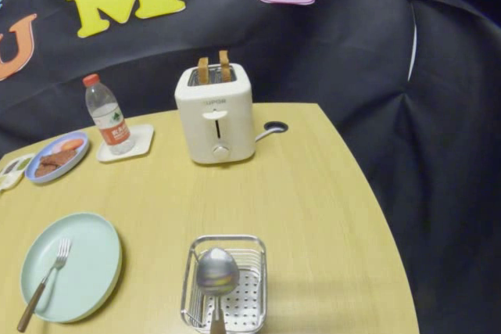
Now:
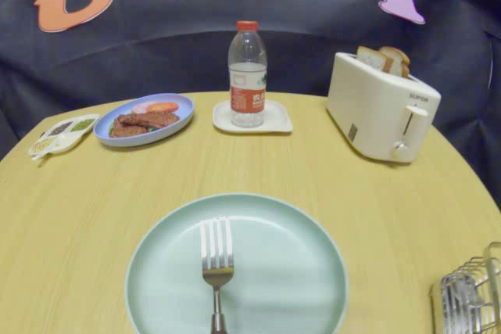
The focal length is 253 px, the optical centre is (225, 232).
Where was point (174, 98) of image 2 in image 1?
[80, 135]
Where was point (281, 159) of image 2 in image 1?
[128, 179]
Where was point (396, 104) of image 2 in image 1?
[196, 114]
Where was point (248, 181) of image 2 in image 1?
[100, 200]
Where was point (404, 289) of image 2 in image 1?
[181, 275]
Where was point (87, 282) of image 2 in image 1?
[14, 272]
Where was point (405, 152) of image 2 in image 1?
[226, 153]
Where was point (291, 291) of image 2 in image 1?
[96, 273]
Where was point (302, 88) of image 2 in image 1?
hidden
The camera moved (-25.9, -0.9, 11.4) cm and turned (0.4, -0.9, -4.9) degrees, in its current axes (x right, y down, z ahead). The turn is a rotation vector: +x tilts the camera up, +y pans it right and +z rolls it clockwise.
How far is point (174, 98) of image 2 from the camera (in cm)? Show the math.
In image 1: (80, 135)
Lens distortion: too large to triangulate
Depth by eye ~ 46.5 cm
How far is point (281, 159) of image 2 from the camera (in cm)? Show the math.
In image 1: (128, 179)
Lens distortion: too large to triangulate
Depth by eye ~ 35.9 cm
